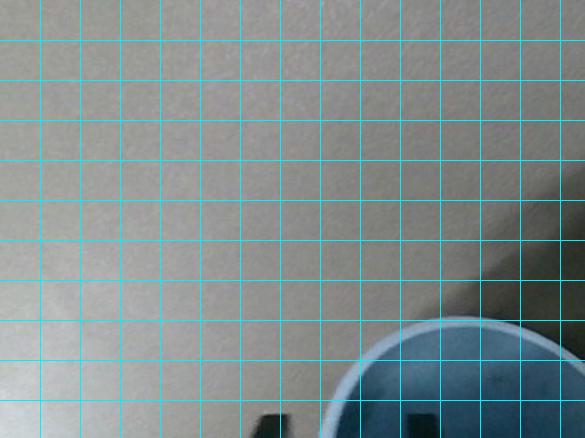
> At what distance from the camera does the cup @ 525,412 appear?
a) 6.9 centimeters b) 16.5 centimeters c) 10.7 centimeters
b
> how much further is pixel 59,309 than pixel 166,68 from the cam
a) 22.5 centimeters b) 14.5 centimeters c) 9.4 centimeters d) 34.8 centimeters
c
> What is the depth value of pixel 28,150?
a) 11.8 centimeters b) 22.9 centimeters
b
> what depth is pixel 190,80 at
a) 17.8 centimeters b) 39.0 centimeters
a
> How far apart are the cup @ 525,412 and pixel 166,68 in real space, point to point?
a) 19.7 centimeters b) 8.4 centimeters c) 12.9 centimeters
c
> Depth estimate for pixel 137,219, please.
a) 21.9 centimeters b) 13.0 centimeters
a
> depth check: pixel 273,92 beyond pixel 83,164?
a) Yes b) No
b
